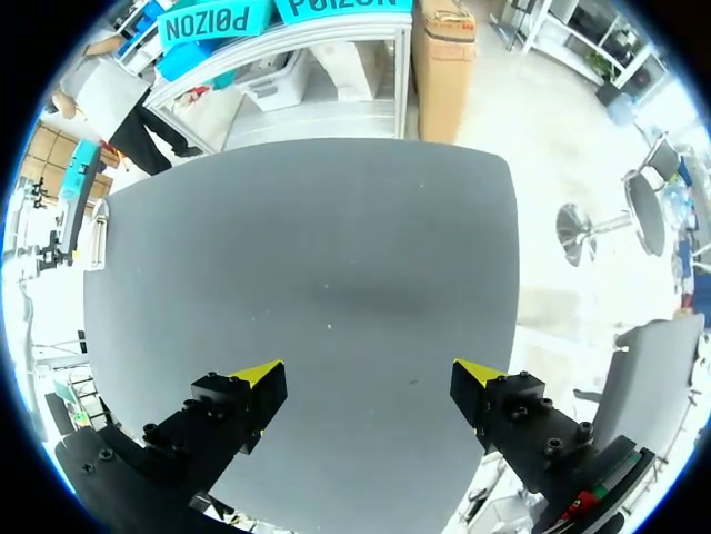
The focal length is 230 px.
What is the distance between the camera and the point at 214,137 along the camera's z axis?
3.429 feet

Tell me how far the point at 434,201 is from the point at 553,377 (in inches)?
47.43

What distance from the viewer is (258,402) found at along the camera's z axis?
81 millimetres

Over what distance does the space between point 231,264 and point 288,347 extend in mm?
131

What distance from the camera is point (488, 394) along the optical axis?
2.98 inches

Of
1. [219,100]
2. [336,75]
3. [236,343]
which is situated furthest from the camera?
[219,100]

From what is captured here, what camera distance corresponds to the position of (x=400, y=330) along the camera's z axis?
0.246m

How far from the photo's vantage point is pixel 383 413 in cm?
24.0

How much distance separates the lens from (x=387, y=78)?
0.926 m

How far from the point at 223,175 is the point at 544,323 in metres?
1.336

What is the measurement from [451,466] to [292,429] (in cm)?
22.1

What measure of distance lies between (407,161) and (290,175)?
14.7 cm

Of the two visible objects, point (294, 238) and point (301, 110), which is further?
point (301, 110)

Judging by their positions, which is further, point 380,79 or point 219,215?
point 380,79

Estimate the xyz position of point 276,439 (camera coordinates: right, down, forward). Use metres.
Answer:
(-0.127, 0.227, 0.249)

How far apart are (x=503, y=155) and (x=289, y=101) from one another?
114.4cm

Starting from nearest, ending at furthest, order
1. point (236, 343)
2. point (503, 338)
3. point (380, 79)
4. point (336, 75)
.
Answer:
1. point (503, 338)
2. point (236, 343)
3. point (336, 75)
4. point (380, 79)

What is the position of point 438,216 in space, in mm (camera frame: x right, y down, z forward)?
(79, -67, 250)

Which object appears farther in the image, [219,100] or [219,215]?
[219,100]

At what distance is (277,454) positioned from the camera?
0.811ft

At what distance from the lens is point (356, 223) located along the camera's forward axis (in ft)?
0.846

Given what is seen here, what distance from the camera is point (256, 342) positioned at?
0.259m

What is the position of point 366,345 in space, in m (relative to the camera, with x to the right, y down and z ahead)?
(-0.002, 0.076, 0.248)
